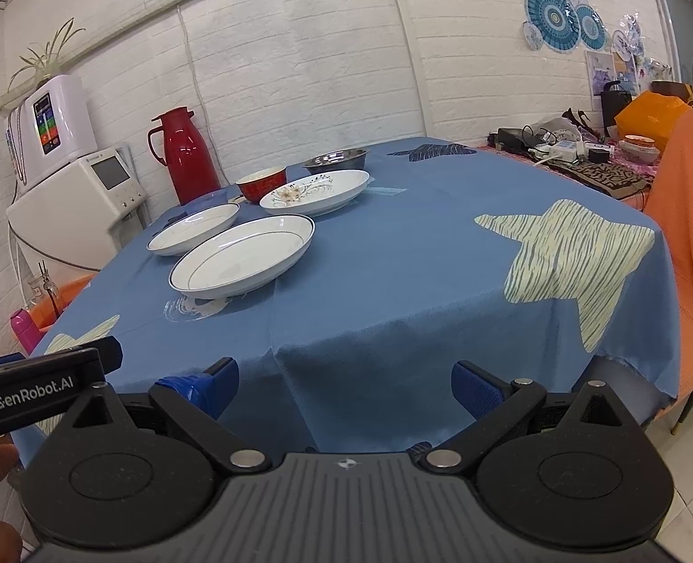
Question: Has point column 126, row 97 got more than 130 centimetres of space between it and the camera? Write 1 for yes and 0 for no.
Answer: 0

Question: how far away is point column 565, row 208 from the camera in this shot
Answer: 34.7 centimetres

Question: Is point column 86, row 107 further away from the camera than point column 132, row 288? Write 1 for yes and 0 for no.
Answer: 1

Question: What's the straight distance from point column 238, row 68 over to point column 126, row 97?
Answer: 40.0 centimetres

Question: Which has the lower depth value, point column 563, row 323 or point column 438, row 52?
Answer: point column 563, row 323

